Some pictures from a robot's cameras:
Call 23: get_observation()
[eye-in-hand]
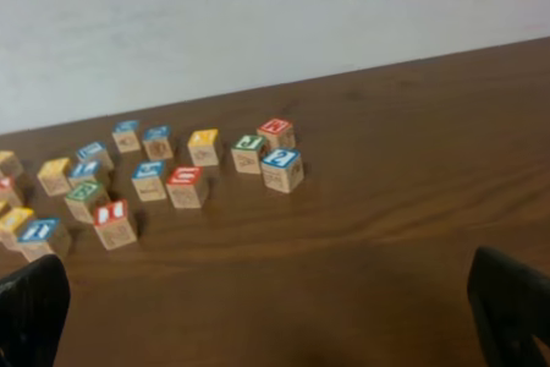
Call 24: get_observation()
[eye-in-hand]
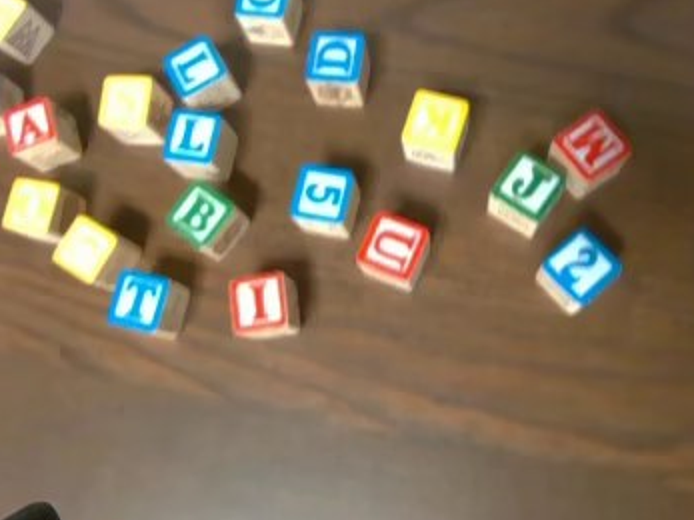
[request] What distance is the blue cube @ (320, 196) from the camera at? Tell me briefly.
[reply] Approximately 349 millimetres.
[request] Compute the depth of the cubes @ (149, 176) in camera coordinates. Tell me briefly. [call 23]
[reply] Somewhere near 402 millimetres.
